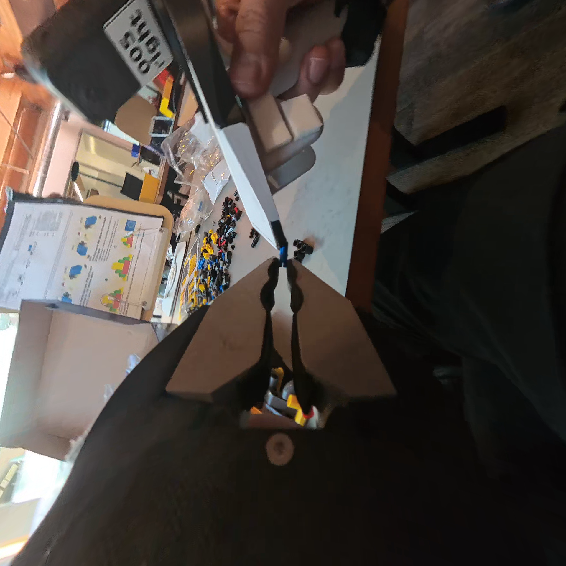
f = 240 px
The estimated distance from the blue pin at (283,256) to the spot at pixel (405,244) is nineteen centimetres.
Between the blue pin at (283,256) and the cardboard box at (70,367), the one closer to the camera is the blue pin.
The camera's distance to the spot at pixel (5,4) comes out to three hundred fifty-three centimetres.
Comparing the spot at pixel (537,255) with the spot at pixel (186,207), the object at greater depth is the spot at pixel (186,207).
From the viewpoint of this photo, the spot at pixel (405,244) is twenty-seven centimetres away.
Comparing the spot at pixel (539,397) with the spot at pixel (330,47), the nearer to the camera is the spot at pixel (330,47).
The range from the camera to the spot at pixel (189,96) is sixty-seven centimetres.
